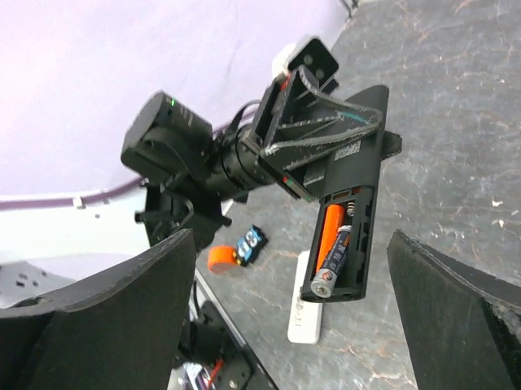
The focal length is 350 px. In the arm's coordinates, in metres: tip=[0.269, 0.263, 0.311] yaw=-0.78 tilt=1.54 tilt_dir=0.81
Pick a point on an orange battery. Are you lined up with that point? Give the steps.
Orange battery: pixel (334, 218)
Spot straight below the gripper: (335, 261)
Offset right in the picture ≈ -0.004 m
Offset up in the picture ≈ 0.030 m
Picture right, in the arm's axes = (cos(yaw), sin(yaw)) = (cos(-0.78), sin(-0.78)) = (0.711, -0.703)
Picture up, in the arm's axes = (-sin(yaw), cos(yaw)) = (0.703, 0.711)
Move = offset right × picture right + offset up × picture up = -0.004 × (0.711, -0.703) + 0.030 × (0.703, 0.711) = (0.018, 0.024) m
New position = tip + move = (0.269, 0.263) + (0.018, 0.024) = (0.287, 0.287) m
Distance to move = √(0.018² + 0.024²) = 0.030 m
Lined up (within 0.02 m)? 0.030 ≥ 0.02, so no
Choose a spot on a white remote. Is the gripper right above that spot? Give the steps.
White remote: pixel (305, 310)
Spot straight below the gripper: (335, 261)
Offset right in the picture ≈ -0.217 m
Offset up in the picture ≈ 0.088 m (as if seen from straight overhead; perspective puts the point's pixel below the landing spot)
Picture right, in the arm's axes = (cos(yaw), sin(yaw)) = (cos(-0.78), sin(-0.78)) = (0.711, -0.703)
Picture up, in the arm's axes = (-sin(yaw), cos(yaw)) = (0.703, 0.711)
Move = offset right × picture right + offset up × picture up = -0.217 × (0.711, -0.703) + 0.088 × (0.703, 0.711) = (-0.092, 0.215) m
New position = tip + move = (0.269, 0.263) + (-0.092, 0.215) = (0.177, 0.478) m
Distance to move = √((-0.092)² + 0.215²) = 0.234 m
Lined up (within 0.02 m)? 0.234 ≥ 0.02, so no
